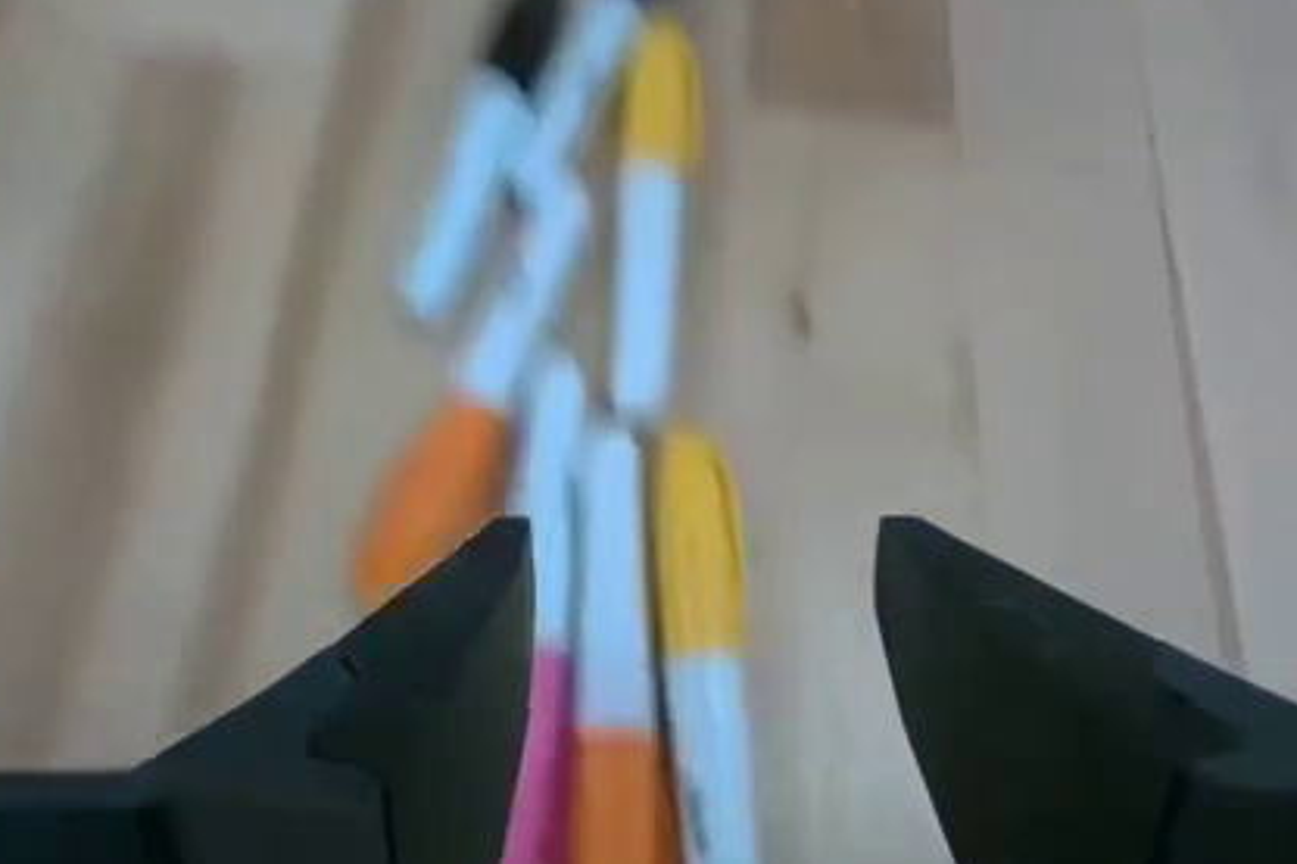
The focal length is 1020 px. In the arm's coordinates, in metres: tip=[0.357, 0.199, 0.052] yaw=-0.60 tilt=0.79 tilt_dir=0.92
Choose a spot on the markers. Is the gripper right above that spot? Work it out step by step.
Markers: at (609, 559)
Where the gripper would land: (655, 642)
Gap right in the picture ≈ -0.007 m
Gap up in the picture ≈ 0.012 m
Picture right, in the arm's axes = (cos(yaw), sin(yaw)) = (cos(-0.60), sin(-0.60)) = (0.825, -0.565)
Picture up, in the arm's axes = (-sin(yaw), cos(yaw)) = (0.565, 0.825)
Move = gap right · picture right + gap up · picture up = -0.007 · (0.825, -0.565) + 0.012 · (0.565, 0.825) = (0.001, 0.014) m
Target = tip + move = (0.357, 0.199) + (0.001, 0.014) = (0.358, 0.213) m
Length of the move = √(0.001² + 0.014²) = 0.014 m
Lined up (within 0.02 m)? 0.014 < 0.02, so yes
